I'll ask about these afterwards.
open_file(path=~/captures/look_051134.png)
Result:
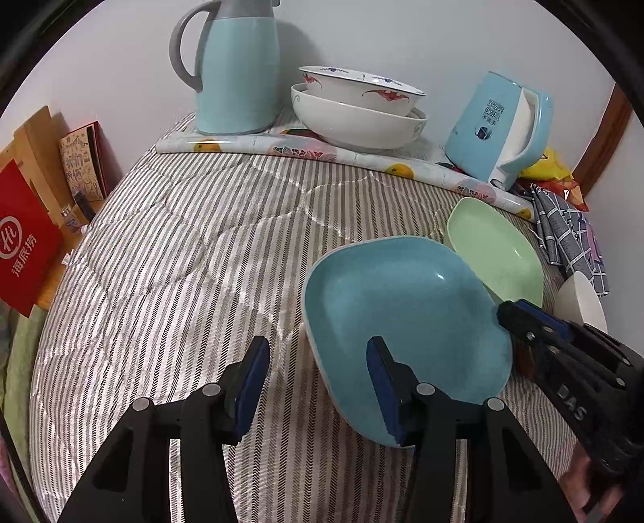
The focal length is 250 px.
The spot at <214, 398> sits seventy-three millimetres from the camera.
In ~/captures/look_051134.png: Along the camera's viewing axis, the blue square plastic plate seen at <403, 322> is one hundred seventy-three millimetres out.
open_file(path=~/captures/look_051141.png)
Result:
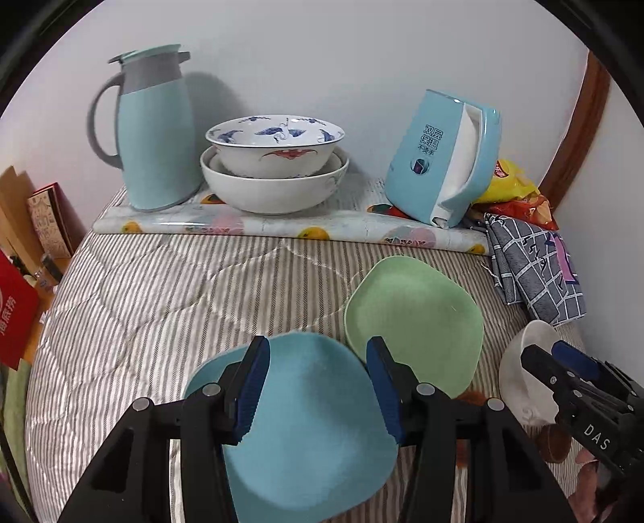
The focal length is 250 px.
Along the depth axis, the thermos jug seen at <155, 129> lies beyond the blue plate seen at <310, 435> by fifty-three millimetres.
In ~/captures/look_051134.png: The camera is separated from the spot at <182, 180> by two hundred forty millimetres.
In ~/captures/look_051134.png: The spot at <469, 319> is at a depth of one hundred sixty-eight millimetres.
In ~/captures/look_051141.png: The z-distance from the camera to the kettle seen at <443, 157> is two hundred sixty-seven millimetres.
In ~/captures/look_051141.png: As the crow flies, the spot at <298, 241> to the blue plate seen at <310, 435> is two hundred eleven millimetres.
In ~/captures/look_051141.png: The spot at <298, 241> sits two hundred ninety-five millimetres from the camera.
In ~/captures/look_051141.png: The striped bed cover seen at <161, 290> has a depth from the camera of two hundred thirty-one millimetres.
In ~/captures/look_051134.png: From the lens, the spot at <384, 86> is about two hundred three millimetres away.
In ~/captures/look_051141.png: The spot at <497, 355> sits two hundred thirty-three millimetres from the camera.
